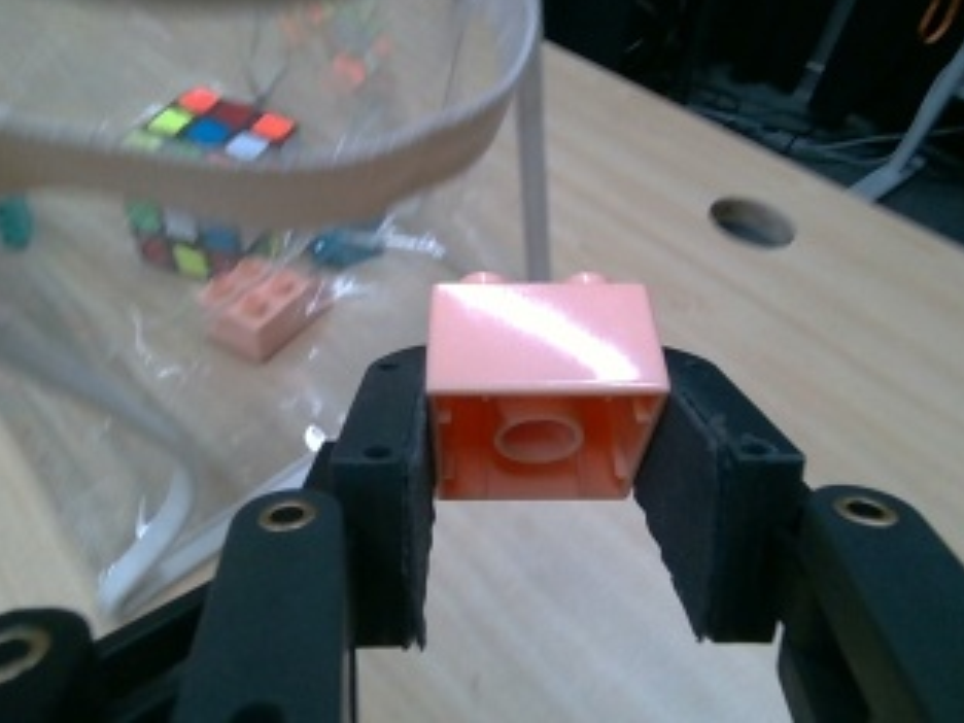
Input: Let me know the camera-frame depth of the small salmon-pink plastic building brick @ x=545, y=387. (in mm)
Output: about 85 mm
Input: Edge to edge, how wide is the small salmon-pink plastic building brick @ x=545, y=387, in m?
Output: about 0.030 m
